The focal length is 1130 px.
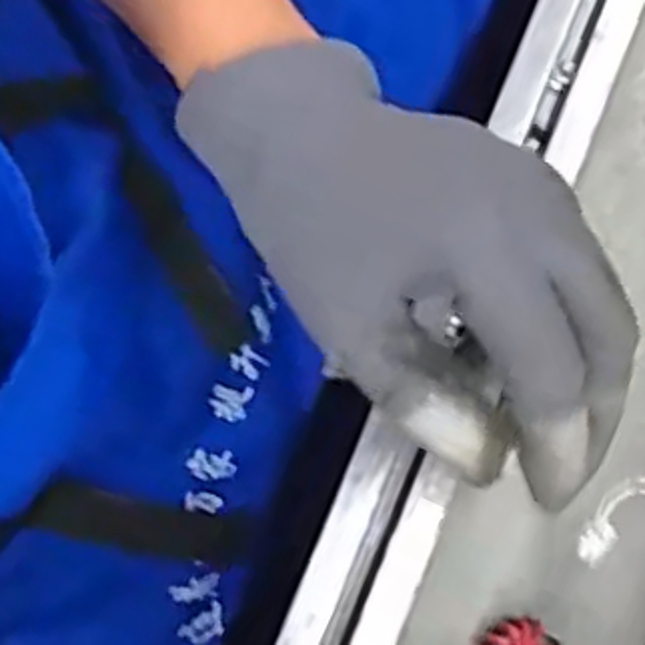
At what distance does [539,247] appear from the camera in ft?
0.972

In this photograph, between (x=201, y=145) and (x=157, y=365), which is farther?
(x=157, y=365)

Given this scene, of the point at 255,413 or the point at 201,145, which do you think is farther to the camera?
the point at 255,413

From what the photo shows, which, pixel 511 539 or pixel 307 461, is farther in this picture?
pixel 307 461

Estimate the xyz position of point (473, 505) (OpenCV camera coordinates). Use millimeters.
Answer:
(55, 67, 407)

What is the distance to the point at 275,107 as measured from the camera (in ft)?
1.068

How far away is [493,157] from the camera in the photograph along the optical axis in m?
0.315

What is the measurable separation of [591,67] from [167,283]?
9.34 inches

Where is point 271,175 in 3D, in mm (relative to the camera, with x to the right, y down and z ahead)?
(-14, -41, 321)

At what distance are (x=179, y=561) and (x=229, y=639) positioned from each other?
4.6 centimetres

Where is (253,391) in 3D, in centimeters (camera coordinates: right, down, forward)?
(-3.3, 3.4, 54.9)

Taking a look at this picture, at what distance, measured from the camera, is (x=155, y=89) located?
0.521 metres

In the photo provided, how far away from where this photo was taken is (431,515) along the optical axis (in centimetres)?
48.0

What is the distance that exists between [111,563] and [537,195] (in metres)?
0.293

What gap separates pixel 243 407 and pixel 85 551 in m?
0.099

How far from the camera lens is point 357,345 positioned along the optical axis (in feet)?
1.019

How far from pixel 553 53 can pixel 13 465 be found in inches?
10.49

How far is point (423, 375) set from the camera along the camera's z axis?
12.10 inches

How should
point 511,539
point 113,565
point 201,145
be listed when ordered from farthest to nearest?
point 113,565
point 511,539
point 201,145

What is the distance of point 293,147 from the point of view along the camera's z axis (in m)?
0.323

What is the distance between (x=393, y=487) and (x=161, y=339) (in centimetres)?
18.4

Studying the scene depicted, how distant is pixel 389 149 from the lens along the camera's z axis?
12.61 inches

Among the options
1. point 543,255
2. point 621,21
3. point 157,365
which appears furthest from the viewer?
point 157,365
